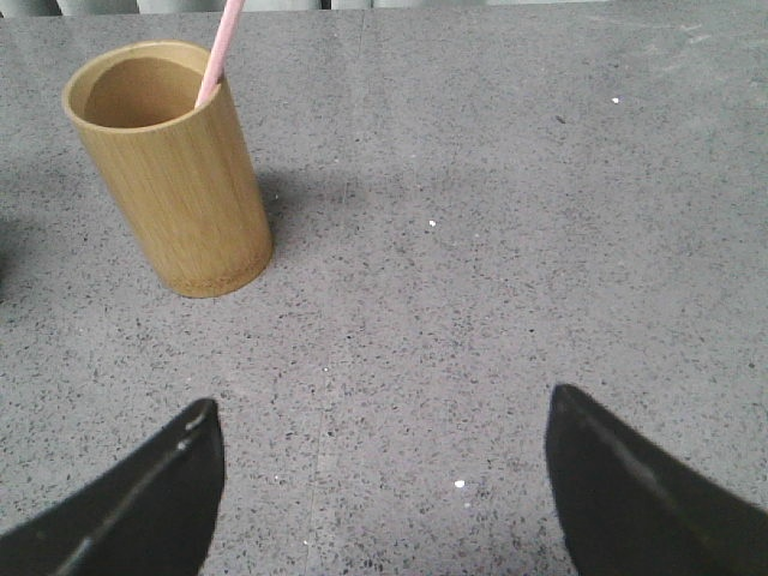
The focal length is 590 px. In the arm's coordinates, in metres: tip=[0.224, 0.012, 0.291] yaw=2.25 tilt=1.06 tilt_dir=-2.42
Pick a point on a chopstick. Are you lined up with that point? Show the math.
Chopstick: at (217, 54)
Going straight down, the gripper lands: below the image
Error right in the image ~ -0.082 m
Error up in the image ~ 0.213 m
Image right, in the arm's axes = (cos(yaw), sin(yaw)) = (cos(2.25), sin(2.25)) = (-0.628, 0.778)
Image up, in the arm's axes = (-sin(yaw), cos(yaw)) = (-0.778, -0.628)
Move = error right * image right + error up * image up = -0.082 * (-0.628, 0.778) + 0.213 * (-0.778, -0.628) = (-0.114, -0.198) m
Target = tip + move = (0.224, 0.012) + (-0.114, -0.198) = (0.110, -0.186) m
Length of the move = sqrt((-0.114)**2 + (-0.198)**2) = 0.228 m
Lined up (within 0.02 m)? 0.228 >= 0.02, so no
